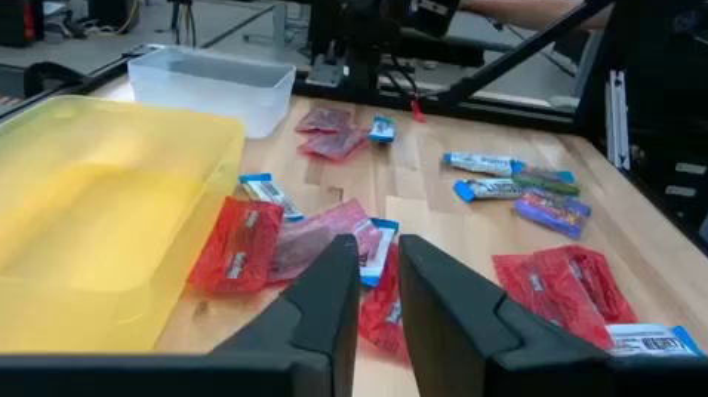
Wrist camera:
The horizontal direction the red packet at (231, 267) must move in the image to reach the yellow bin at (33, 237) is left.
The vertical direction in the image that takes the gripper away from the red packet is up.
